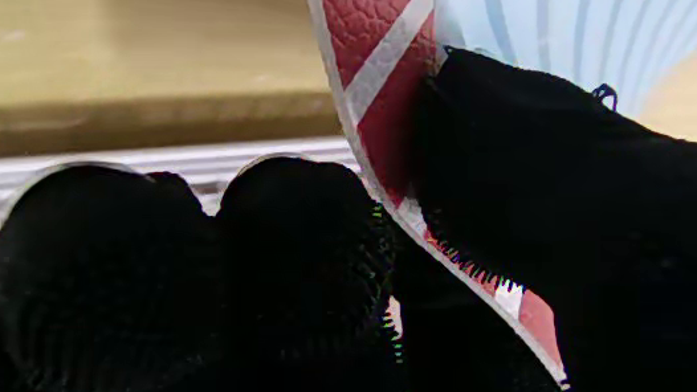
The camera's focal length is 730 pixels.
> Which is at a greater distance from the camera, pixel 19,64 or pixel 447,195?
pixel 19,64
